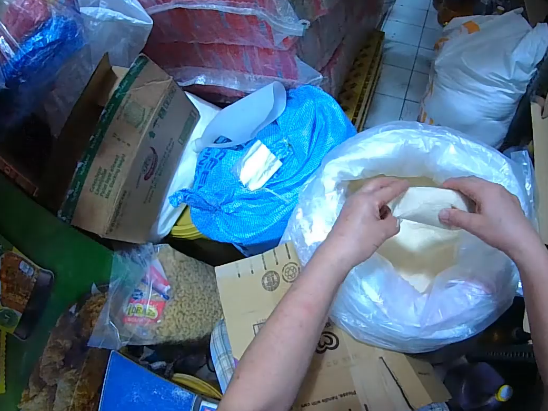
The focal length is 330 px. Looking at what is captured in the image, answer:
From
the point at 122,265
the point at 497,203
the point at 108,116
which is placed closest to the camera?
the point at 497,203

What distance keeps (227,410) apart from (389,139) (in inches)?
16.28

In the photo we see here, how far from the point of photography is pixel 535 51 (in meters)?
0.587

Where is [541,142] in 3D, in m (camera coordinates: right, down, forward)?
(0.627, -0.161, 0.568)

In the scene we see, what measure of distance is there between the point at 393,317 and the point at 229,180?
385 millimetres

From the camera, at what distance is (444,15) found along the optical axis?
4.088 ft

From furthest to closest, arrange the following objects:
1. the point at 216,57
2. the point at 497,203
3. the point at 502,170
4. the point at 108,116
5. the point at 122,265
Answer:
the point at 216,57
the point at 122,265
the point at 108,116
the point at 502,170
the point at 497,203

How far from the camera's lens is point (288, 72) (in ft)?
2.080

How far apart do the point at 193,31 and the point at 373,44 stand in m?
0.766

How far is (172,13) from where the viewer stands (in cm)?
55.6

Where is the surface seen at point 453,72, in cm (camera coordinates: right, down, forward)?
(49.5, -39.3, 76.8)

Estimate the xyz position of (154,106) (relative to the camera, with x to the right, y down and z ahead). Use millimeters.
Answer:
(-235, -186, 570)

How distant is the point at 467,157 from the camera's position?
42.1 cm

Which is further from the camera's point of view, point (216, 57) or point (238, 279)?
point (216, 57)

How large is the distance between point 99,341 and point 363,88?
3.371 ft

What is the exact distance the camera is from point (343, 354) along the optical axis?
0.431 m

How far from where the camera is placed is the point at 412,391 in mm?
365

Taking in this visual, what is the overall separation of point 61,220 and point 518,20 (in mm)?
1189

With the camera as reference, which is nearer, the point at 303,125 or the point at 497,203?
the point at 497,203

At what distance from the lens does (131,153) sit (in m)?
0.568

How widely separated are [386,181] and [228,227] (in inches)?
12.11

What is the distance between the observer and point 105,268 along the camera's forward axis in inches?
22.71

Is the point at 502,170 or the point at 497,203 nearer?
the point at 497,203
